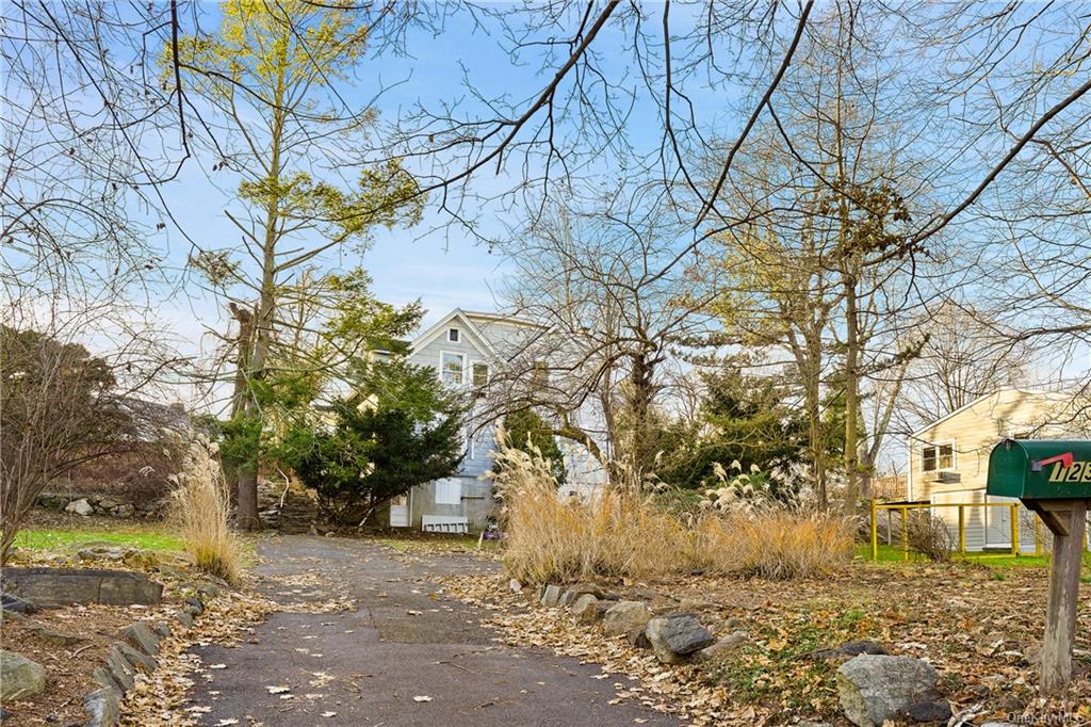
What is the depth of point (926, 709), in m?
4.67
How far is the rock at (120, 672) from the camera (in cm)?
530.9
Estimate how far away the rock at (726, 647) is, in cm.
640.6
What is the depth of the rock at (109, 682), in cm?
499.2
